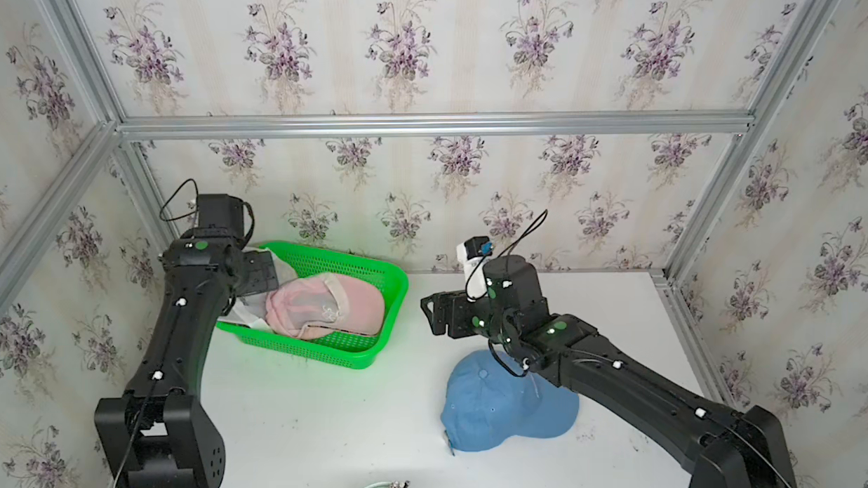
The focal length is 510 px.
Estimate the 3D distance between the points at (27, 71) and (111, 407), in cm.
60.1
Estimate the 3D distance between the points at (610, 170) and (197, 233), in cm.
83.2
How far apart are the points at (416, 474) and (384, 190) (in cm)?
59.3
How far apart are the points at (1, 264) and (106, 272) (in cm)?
27.0
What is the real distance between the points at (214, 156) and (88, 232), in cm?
27.7
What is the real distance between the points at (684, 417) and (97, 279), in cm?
96.2
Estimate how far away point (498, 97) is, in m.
0.963
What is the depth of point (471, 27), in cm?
87.0
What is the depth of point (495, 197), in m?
1.128
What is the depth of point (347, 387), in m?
1.018
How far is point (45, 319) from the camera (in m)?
0.778
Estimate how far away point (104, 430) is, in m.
0.482
